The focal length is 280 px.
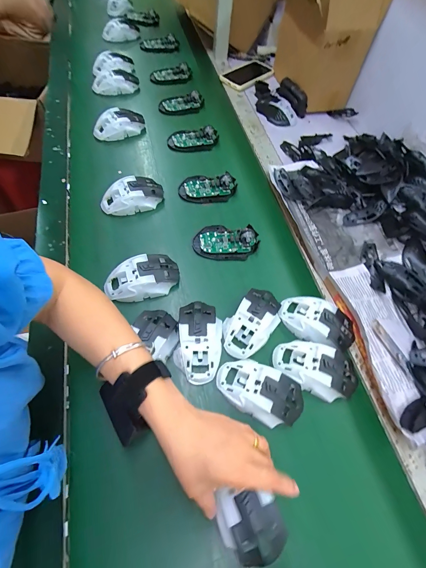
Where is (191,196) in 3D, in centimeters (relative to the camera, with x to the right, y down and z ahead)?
(-4.2, -17.3, 55.7)

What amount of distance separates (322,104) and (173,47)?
1.598 feet

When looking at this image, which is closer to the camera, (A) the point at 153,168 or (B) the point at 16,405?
(B) the point at 16,405

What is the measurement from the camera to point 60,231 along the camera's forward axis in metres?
0.50

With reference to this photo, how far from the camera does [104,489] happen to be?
1.247 ft

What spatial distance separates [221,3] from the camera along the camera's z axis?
28.27 inches

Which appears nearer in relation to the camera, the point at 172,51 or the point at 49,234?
the point at 49,234

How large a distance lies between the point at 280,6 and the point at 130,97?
0.52 metres

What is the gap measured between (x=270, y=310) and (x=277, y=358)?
0.07 m

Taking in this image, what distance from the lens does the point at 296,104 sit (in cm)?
70.7

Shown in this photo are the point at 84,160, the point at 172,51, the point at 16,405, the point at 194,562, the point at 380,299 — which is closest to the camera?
the point at 16,405

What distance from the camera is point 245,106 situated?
29.23 inches

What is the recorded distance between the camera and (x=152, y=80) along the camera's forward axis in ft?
2.53

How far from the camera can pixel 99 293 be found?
323 millimetres

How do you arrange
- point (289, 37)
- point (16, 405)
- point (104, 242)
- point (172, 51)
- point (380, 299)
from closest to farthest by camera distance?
point (16, 405)
point (380, 299)
point (104, 242)
point (289, 37)
point (172, 51)

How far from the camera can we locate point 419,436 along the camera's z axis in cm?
37.2

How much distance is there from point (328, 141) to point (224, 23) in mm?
453

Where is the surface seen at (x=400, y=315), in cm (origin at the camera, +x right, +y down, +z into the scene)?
(31.3, 5.2, 46.7)

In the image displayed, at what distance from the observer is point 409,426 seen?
1.207 feet

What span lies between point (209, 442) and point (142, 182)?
1.458 feet

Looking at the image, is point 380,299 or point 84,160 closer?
point 380,299

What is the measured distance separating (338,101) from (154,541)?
3.146 feet

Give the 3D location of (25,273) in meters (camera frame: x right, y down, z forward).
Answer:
(-0.174, -0.010, 0.260)
